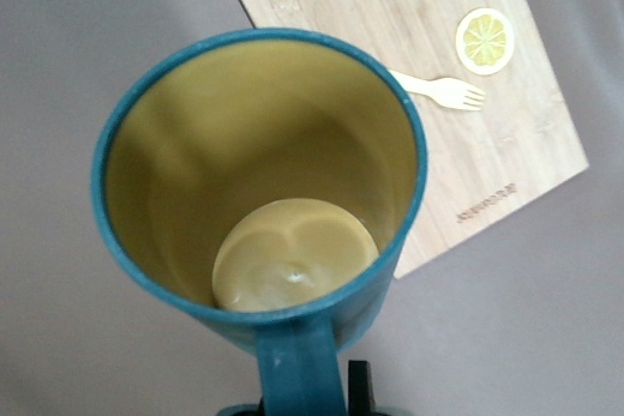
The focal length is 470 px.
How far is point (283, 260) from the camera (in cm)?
19.4
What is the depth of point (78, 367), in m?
0.450
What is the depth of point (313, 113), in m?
0.148
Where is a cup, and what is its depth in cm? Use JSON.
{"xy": [253, 121], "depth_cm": 15.1}
